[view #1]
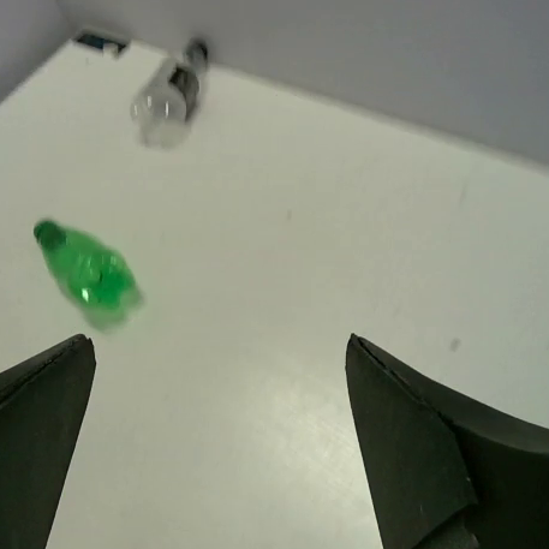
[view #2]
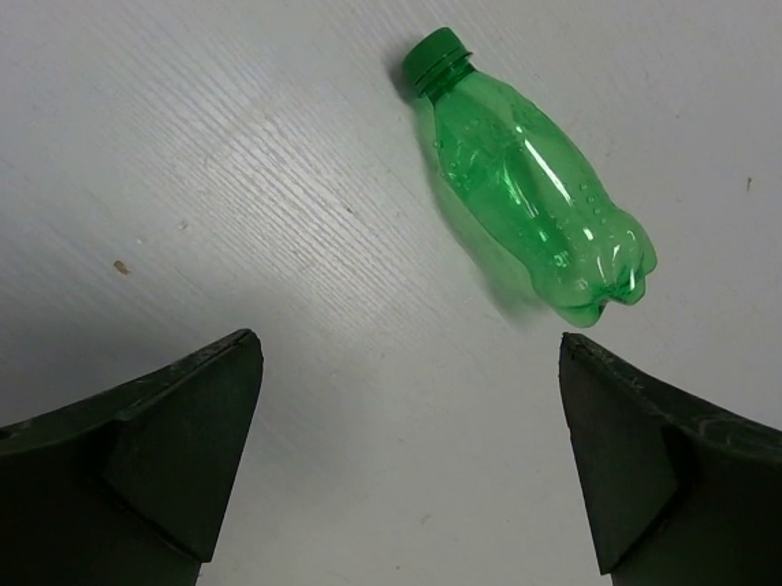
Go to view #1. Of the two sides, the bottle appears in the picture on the left.
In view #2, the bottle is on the right.
